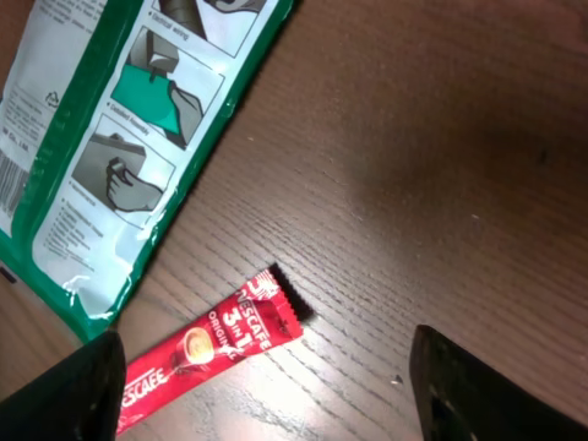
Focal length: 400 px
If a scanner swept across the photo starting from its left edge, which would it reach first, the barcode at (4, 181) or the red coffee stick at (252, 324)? The barcode
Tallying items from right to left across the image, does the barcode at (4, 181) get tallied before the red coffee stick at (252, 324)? No
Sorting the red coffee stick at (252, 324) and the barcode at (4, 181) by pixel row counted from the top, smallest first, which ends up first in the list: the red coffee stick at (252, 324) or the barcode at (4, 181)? The barcode
